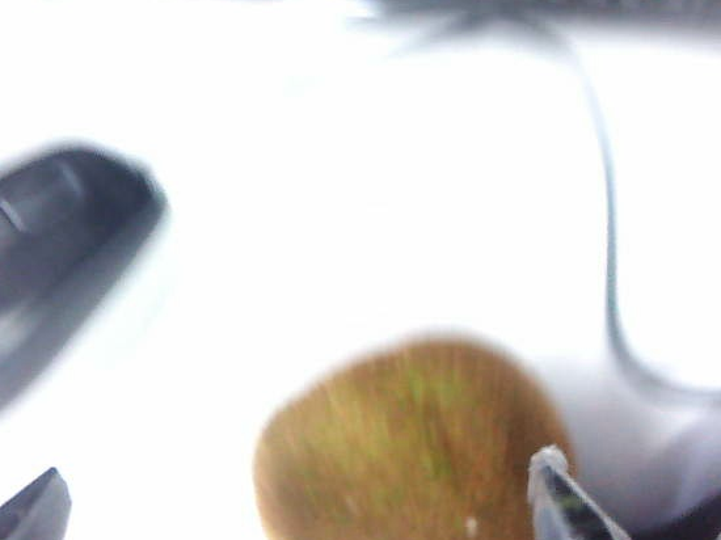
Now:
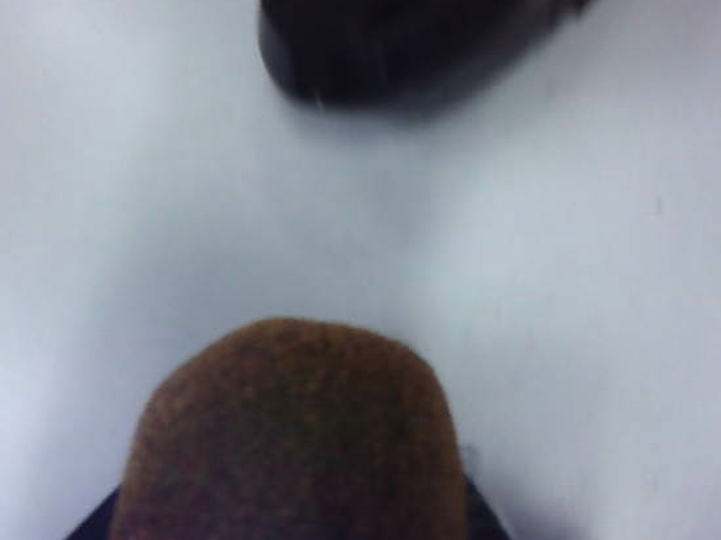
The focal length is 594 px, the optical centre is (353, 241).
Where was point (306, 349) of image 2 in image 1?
on the gripper
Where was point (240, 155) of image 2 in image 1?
out of view
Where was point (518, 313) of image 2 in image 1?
out of view
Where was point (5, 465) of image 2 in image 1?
out of view
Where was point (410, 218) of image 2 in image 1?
out of view
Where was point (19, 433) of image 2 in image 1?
out of view
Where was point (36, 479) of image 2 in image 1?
out of view
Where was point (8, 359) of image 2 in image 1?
out of view
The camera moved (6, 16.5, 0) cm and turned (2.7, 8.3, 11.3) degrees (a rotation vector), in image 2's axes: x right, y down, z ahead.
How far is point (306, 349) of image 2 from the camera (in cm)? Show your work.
In image 1: it moves with the camera, so can't triangulate
Depth ≈ 8.5 cm
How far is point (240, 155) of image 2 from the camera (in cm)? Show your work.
In image 1: out of view, so can't triangulate
Depth ≈ 15.2 cm
